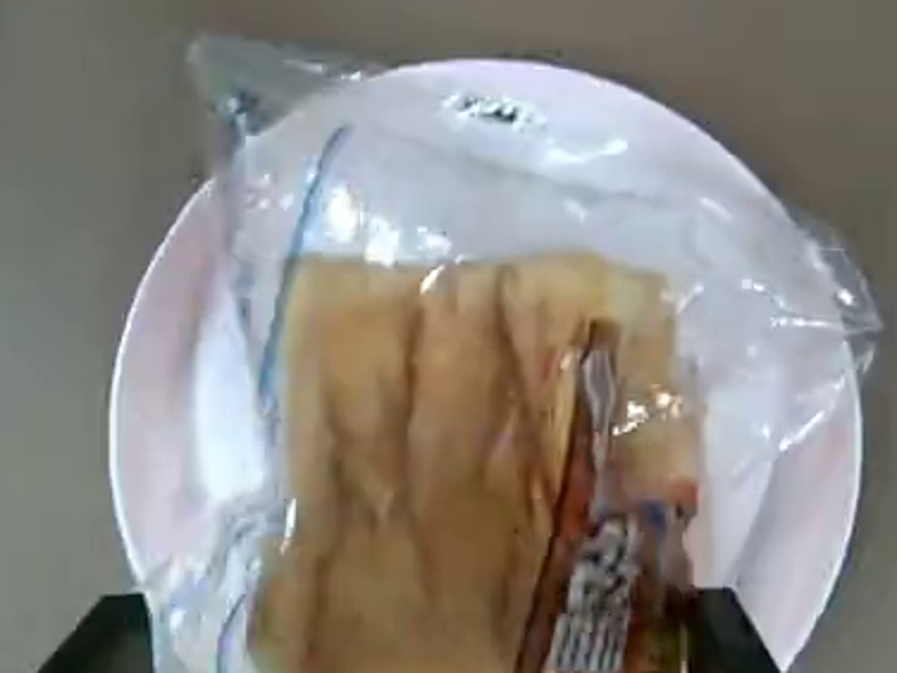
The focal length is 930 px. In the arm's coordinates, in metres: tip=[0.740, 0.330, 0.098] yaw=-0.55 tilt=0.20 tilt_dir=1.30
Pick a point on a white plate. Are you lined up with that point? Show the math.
White plate: at (177, 392)
Spot straight below the gripper: (432, 584)
Offset right in the image ≈ -0.075 m
Offset up in the image ≈ 0.030 m
Image right, in the arm's axes = (cos(yaw), sin(yaw)) = (cos(-0.55), sin(-0.55)) = (0.853, -0.523)
Image up, in the arm's axes = (-sin(yaw), cos(yaw)) = (0.523, 0.853)
Move = offset right · image right + offset up · image up = -0.075 · (0.853, -0.523) + 0.030 · (0.523, 0.853) = (-0.048, 0.065) m
Target = tip + move = (0.740, 0.330) + (-0.048, 0.065) = (0.692, 0.395) m
Distance to move = √((-0.048)² + 0.065²) = 0.081 m
Lined up (within 0.02 m)? 0.081 ≥ 0.02, so no
